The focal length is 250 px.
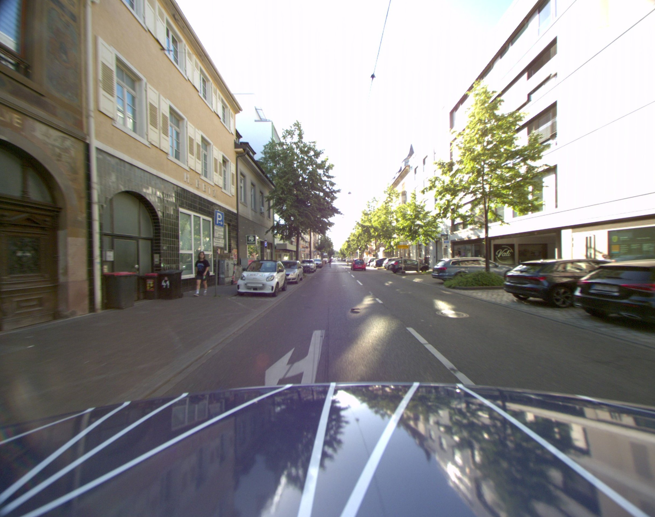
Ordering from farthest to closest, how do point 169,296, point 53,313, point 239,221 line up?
point 239,221
point 169,296
point 53,313

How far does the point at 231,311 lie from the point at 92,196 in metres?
4.75

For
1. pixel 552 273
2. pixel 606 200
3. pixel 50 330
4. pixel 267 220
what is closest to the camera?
pixel 50 330

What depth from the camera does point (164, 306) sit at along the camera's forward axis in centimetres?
845

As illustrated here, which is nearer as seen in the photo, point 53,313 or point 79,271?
point 53,313

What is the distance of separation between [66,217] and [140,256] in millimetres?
2866

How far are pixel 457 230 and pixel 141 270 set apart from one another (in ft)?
87.7

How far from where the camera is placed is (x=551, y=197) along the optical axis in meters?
14.1

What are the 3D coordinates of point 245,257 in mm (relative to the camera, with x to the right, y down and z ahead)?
(-5935, -40, 18023)

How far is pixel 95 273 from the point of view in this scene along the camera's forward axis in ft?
21.9

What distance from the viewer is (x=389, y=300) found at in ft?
31.4

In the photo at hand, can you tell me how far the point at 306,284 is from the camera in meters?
16.6

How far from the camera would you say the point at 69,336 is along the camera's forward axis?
5.32 meters

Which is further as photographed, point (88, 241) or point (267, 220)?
point (267, 220)

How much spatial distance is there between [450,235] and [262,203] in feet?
64.8

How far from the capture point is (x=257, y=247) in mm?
20905

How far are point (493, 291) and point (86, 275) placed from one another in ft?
48.0

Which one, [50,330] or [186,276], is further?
[186,276]

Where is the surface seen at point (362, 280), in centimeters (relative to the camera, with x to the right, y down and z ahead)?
(268, 163, 1840)

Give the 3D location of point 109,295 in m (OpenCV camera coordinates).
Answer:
(-6.11, 1.04, 7.06)

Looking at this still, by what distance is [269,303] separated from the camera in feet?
31.3

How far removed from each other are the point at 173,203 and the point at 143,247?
7.17 ft

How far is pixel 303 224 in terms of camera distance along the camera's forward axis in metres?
20.2
